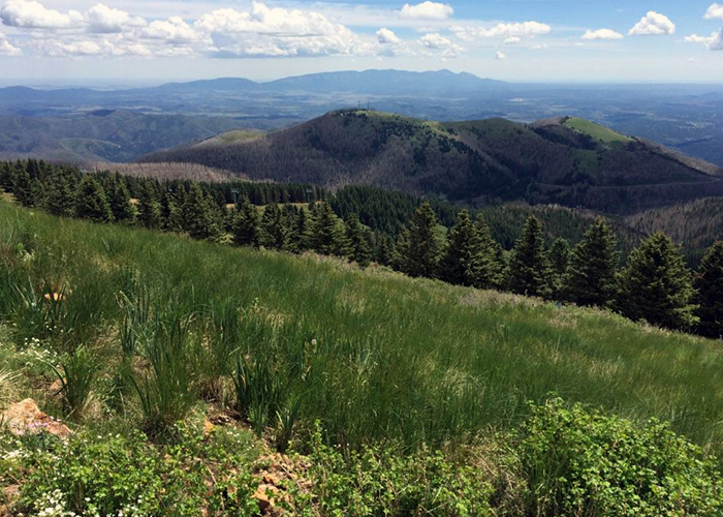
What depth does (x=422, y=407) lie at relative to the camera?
3.31m

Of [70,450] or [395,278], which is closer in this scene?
[70,450]

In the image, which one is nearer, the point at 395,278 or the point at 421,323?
the point at 421,323

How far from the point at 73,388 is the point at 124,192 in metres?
70.9

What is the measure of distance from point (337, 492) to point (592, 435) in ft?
5.76

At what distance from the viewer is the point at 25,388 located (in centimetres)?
289

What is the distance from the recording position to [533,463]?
8.78 ft

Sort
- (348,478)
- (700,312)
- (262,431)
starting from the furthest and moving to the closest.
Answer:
1. (700,312)
2. (262,431)
3. (348,478)

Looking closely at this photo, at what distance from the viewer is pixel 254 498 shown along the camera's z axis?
2186 mm

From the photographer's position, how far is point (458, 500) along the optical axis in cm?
226

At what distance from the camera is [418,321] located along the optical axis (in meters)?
6.07

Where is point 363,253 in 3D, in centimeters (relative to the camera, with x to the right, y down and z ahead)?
(25, -76, 6694)

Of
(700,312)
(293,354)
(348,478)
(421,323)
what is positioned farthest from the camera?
(700,312)

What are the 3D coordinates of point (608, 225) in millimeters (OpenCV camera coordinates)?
(26239, -3451, 43438)

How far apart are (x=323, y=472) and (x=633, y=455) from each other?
202 cm

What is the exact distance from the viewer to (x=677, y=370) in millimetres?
7090

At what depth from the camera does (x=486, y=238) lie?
51.9 meters

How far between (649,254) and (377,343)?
40566 millimetres

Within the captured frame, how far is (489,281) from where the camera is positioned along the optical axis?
47750 mm

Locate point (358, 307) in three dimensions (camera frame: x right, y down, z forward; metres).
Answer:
(-0.04, 0.70, 5.88)

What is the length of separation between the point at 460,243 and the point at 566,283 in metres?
12.5

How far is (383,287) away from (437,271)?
40515mm

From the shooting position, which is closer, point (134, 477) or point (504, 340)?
point (134, 477)
